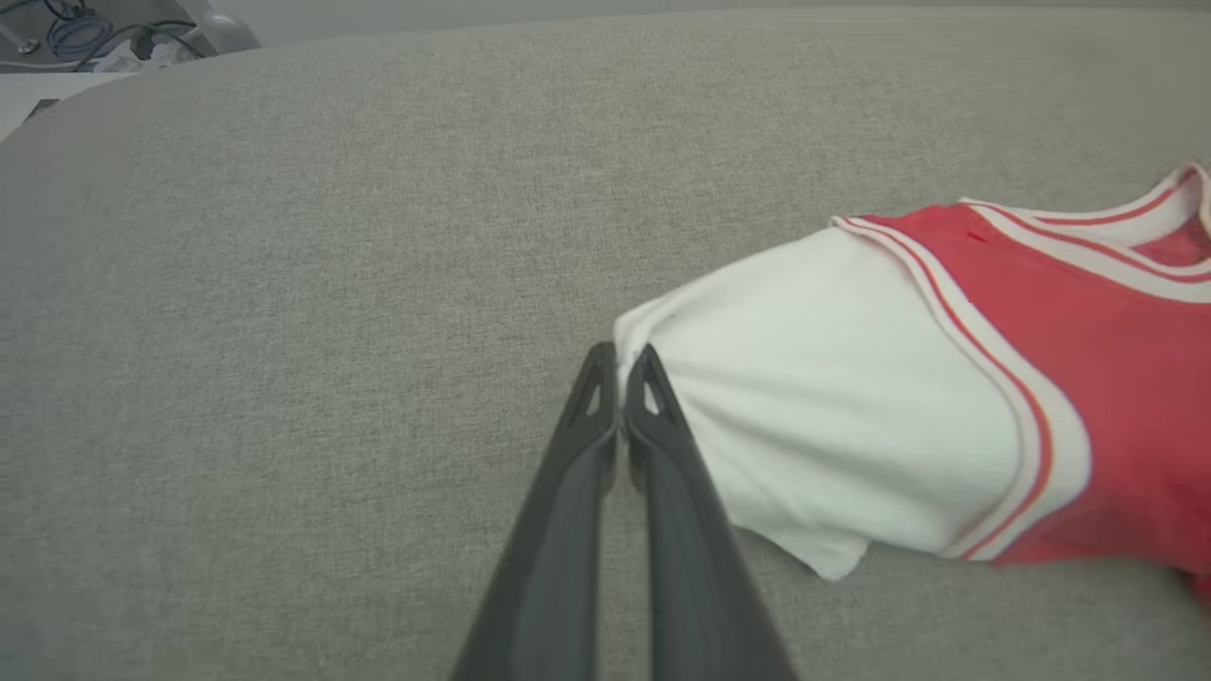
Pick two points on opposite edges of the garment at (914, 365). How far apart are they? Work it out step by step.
True size ≈ 13.0 cm
Endpoints: (912, 213), (917, 548)
Size in pixels = √((917 − 912)² + (548 − 213)²) = 335 px
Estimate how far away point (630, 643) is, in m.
0.146
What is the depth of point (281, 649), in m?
0.144
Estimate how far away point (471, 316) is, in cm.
18.6
